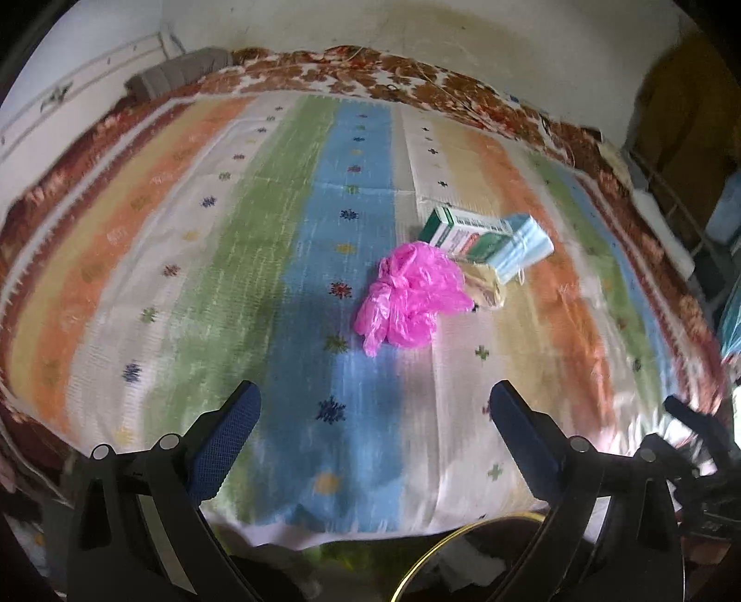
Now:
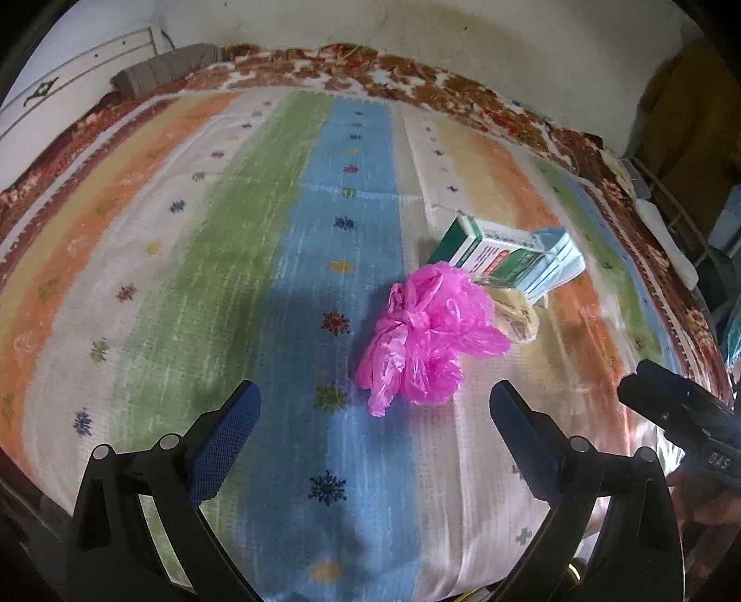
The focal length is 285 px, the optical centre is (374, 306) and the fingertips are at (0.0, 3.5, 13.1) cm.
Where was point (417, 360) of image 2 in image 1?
[398, 311]
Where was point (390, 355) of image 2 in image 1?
[378, 306]
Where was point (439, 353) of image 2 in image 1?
[416, 308]
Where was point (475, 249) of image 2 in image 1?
[449, 233]
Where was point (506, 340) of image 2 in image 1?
[472, 301]
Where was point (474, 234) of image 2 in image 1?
[447, 220]
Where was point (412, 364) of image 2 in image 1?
[395, 314]
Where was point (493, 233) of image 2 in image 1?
[464, 220]
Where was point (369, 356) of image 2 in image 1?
[364, 309]
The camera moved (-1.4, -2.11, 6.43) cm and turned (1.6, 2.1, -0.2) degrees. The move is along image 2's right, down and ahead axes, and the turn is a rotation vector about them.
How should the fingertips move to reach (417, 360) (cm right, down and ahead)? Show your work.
Same point in image 1: (398, 311)
Lens distortion: small
Corrected for the turn = (398, 311) rotated by (-1.6, -2.1, 0.2) degrees = (387, 319)
Shift in y = 319 - 360 = -41 px
Pixels from centre = 319 - 306 = 13 px
Depth = (focal length · move down - pixels from centre · move ahead) / shift = (285 · (-2.11) - 13 · 6.43) / (-41) = (-601.35 - 83.59) / (-41) = -684.94 / (-41) = 16.7 cm
Right of the camera ≈ 2.6 cm
Down from the camera ≈ 3.3 cm
From the fingertips = (right, down, depth) - fingertips = (2.6, 3.3, 16.7) - (0.0, 3.5, 13.1) = (2.6, -0.2, 3.6) cm
Would closing now pinch that exact spot? no
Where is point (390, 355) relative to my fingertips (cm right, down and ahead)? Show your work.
Same point in image 1: (378, 306)
Lens distortion: small
Corrected for the turn = (378, 306) rotated by (-1.6, -2.1, 0.2) degrees = (368, 314)
Shift in y = 314 - 355 = -41 px
Pixels from centre = 314 - 306 = 8 px
Depth = (focal length · move down - pixels from centre · move ahead) / shift = (285 · (-2.11) - 8 · 6.43) / (-41) = (-601.35 - 51.44) / (-41) = -652.79 / (-41) = 15.9 cm
Right of the camera = (x - centre x) · depth / focal length = (390 - 374) · 15.9 / 285 = 0.9 cm
Down from the camera = (y - centre y) · depth / focal length = (355 - 306) · 15.9 / 285 = 2.7 cm
From the fingertips = (right, down, depth) - fingertips = (0.9, 2.7, 15.9) - (0.0, 3.5, 13.1) = (0.9, -0.8, 2.8) cm
Would closing now pinch that exact spot? no
